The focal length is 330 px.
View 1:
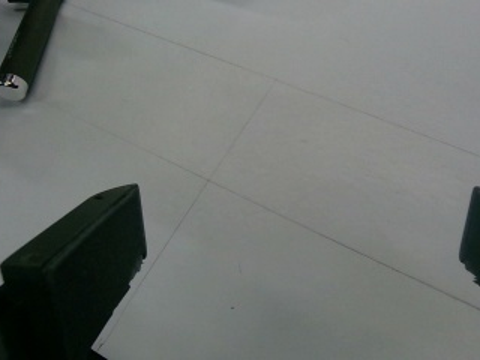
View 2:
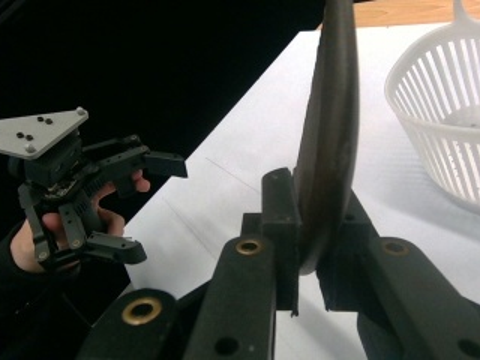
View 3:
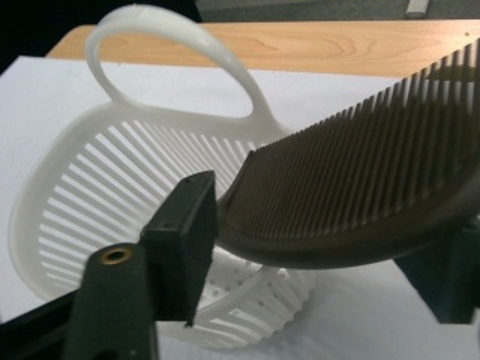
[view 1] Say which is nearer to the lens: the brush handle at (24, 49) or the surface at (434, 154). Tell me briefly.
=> Closer: the surface at (434, 154)
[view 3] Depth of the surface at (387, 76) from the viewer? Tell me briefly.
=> Depth: 24 cm.
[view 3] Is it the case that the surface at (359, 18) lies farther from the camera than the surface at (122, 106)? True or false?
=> True.
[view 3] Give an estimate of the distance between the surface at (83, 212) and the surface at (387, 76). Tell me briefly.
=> Somewhere around 23 cm.
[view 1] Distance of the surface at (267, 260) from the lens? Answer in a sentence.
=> It's roughly 19 cm from the lens.
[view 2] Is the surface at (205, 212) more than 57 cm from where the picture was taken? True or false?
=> False.
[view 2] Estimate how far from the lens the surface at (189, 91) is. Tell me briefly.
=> 118 cm.
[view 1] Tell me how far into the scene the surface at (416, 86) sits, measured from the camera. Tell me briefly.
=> 23 cm, roughly.
